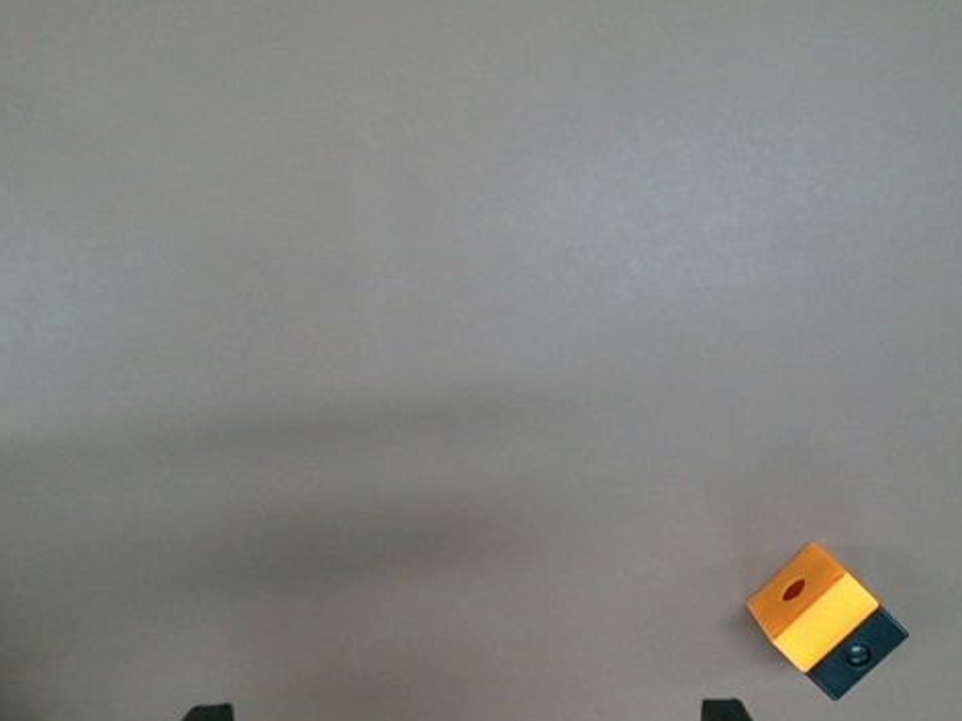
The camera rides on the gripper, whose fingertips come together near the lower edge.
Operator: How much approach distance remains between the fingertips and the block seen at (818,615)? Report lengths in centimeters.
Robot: The block seen at (818,615) is 36.5 centimeters ahead.
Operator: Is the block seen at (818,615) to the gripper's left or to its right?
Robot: For the block seen at (818,615), it's right.
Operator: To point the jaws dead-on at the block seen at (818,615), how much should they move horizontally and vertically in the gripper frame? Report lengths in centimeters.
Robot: You'd move 21.8 centimeters to the right and 11.4 centimeters down.
